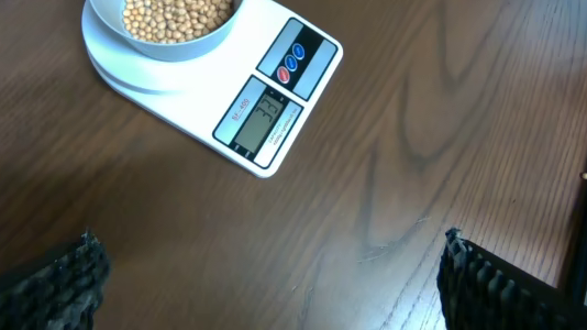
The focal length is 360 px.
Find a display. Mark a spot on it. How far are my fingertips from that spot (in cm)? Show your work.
Where the fingertips would meet: at (273, 258), depth ~ 9.5 cm
Display: at (263, 119), depth ~ 31.1 cm
Forward = object depth - fingertip depth = 31.1 - 9.5 = 21.6 cm
Right of the fingertips ~ -1.1 cm
Down from the fingertips ~ -4.5 cm
Straight-line distance = sqrt(forward**2 + right**2 + down**2) = sqrt(21.6**2 + (-1.1)**2 + (-4.5)**2) = 22.1 cm
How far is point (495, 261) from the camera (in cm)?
7.9
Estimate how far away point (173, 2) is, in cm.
30.3
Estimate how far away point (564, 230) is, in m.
0.329
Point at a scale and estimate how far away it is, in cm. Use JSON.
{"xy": [235, 95], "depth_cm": 31.1}
